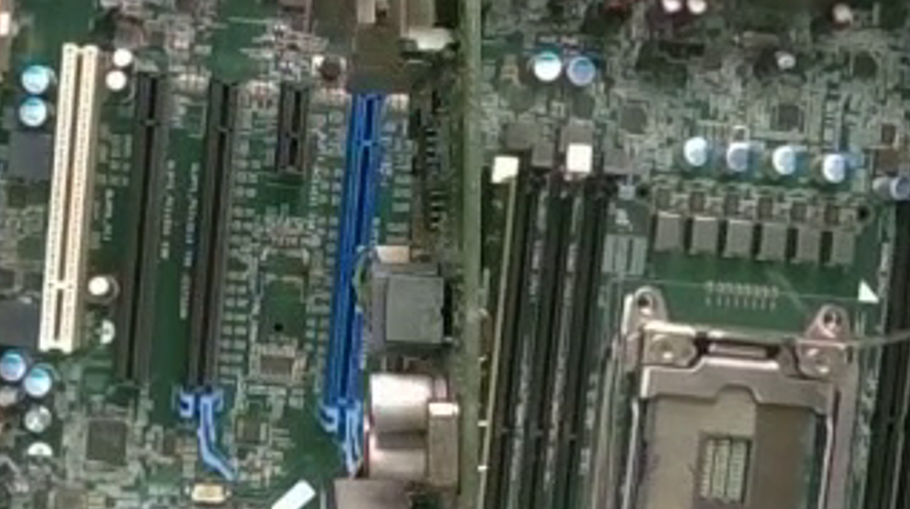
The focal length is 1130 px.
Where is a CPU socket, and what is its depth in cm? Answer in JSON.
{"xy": [728, 424], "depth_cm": 33.1}
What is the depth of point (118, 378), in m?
0.32
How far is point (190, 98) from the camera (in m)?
0.33
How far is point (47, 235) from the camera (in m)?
0.32
